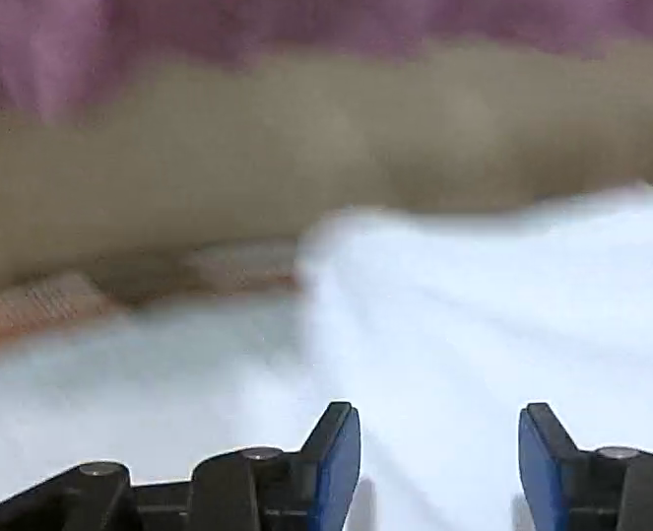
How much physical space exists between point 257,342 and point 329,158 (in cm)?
7.3

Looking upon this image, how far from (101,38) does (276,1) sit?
0.057m

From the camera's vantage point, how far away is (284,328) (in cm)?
26.6

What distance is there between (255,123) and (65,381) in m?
0.118

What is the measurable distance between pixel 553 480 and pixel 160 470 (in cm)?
15.4

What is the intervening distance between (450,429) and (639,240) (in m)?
0.105

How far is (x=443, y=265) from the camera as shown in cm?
24.6

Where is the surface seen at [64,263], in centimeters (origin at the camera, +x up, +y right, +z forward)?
(0.1, -11.0, 29.3)

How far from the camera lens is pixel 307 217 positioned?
0.948ft

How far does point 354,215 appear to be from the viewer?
0.949 feet

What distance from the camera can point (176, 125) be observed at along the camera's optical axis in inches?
10.10

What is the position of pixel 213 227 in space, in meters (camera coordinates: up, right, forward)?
(0.015, -0.045, 0.288)

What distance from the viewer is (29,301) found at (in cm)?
29.0

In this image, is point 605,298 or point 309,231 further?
point 309,231

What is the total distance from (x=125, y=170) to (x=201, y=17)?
0.231 feet

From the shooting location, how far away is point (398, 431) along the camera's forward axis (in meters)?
0.197

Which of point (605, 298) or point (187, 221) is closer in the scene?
point (605, 298)

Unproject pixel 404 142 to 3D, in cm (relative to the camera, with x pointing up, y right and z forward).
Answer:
(4.6, 2.9, 27.0)

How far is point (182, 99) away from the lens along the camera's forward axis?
0.250 metres

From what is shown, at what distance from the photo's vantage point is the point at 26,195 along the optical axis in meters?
0.270
